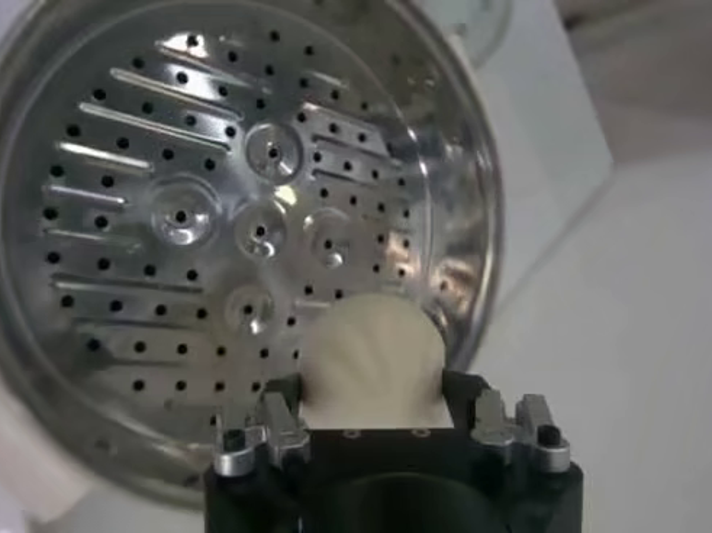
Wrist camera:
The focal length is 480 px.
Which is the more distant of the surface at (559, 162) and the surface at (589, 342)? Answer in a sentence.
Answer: I think the surface at (559, 162).
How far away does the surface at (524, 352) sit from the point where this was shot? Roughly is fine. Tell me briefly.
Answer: 0.58m.
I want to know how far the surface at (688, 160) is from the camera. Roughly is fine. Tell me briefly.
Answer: Looks like 0.71m.
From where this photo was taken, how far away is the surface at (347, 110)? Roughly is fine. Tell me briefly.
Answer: Close to 0.34m.
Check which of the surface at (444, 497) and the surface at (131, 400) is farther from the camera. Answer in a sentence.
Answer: The surface at (131, 400) sits farther back.
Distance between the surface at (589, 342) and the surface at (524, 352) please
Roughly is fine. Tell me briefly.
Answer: Estimated: 0.07m.
